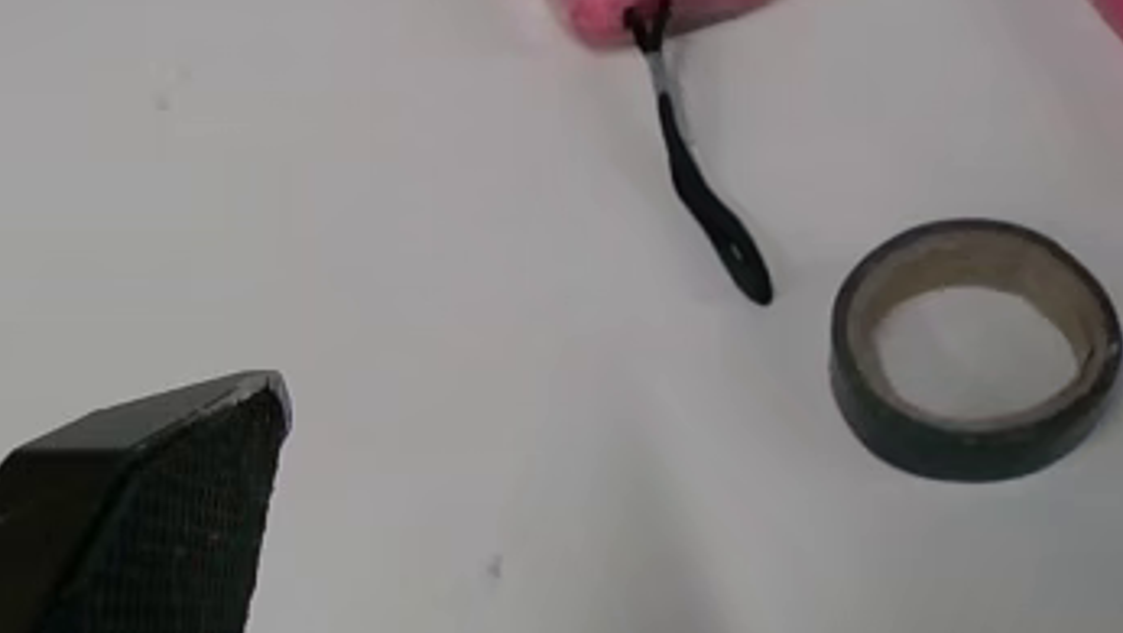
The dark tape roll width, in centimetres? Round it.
4 centimetres.

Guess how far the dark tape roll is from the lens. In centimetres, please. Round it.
20 centimetres.

